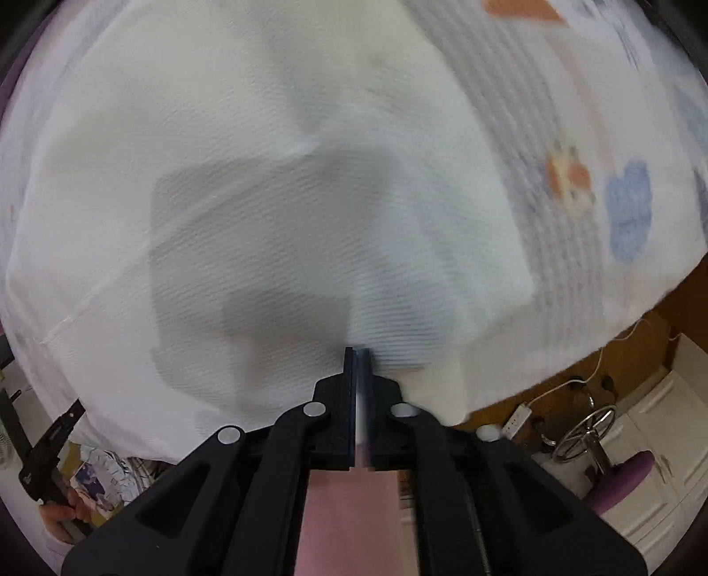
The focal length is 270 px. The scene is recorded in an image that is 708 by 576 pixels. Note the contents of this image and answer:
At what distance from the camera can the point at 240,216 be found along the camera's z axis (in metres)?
0.104

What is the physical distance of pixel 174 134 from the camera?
3.73 inches

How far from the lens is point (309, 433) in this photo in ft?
0.235

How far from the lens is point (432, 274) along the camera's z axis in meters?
0.110

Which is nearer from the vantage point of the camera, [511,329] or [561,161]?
[561,161]

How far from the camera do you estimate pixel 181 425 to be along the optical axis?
16.3 centimetres

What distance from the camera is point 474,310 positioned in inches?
4.59

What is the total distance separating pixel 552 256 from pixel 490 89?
0.085 metres

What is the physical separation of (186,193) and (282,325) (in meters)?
0.076

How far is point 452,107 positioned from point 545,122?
0.048m

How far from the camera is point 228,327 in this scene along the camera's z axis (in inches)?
4.82

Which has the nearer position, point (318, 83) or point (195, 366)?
point (318, 83)

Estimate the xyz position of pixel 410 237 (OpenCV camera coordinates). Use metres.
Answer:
(0.022, -0.021, 0.105)

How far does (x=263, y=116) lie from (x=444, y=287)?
0.340 ft

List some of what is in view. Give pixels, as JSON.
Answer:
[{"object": "power strip", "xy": [518, 417]}, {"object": "chrome-based purple stool", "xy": [593, 439]}]

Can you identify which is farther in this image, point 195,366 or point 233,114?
point 195,366

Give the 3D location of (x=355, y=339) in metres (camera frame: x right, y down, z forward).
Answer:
(0.000, 0.022, 0.120)

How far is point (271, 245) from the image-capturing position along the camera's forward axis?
108 mm
